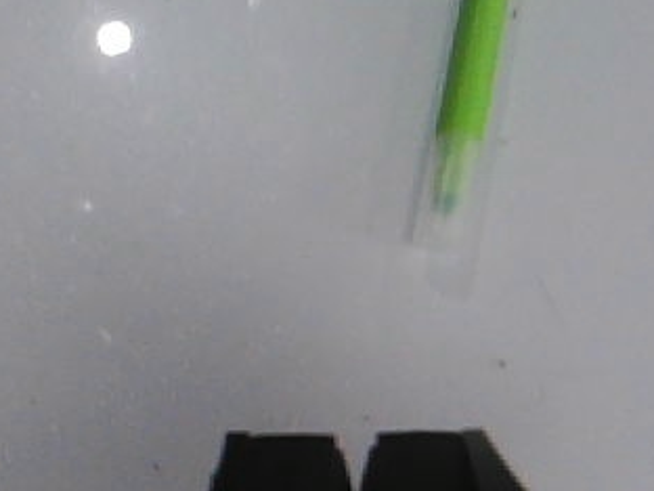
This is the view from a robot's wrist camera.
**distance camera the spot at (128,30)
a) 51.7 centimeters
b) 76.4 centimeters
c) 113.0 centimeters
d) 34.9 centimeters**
d

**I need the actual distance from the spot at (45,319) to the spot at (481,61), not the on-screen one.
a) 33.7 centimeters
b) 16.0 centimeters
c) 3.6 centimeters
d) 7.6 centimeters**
b

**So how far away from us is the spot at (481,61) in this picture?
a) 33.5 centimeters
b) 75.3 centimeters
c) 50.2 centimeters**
a

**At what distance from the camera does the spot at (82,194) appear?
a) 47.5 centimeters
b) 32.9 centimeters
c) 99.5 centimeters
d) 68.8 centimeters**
b

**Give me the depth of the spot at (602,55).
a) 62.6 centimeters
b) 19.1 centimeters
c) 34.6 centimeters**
c

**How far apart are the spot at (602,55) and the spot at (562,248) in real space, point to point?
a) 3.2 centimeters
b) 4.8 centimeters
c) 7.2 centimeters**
c

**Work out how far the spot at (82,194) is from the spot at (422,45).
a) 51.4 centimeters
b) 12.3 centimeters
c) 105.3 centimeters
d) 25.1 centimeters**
b

